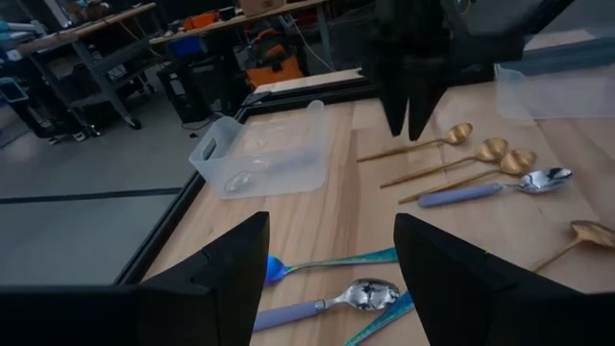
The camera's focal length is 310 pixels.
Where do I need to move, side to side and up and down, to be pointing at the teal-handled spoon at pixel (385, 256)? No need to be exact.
Translate 72 millimetres right and 141 millimetres down.

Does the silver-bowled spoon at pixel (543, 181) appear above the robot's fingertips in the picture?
Yes.

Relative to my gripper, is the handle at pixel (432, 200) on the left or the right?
Right, I think.

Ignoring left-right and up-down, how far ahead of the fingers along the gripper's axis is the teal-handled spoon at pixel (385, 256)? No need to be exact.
Approx. 191 millimetres.

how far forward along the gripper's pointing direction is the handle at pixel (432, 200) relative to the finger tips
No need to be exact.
About 251 millimetres along the axis.

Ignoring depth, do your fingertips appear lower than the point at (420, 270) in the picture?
No.

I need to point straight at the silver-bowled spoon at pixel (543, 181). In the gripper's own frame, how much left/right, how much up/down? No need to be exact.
The sideways and vertical offset from the gripper's axis to the silver-bowled spoon at pixel (543, 181) is 255 millimetres right and 70 millimetres down.

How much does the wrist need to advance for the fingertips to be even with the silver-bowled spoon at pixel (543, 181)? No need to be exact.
The silver-bowled spoon at pixel (543, 181) is 231 millimetres ahead.

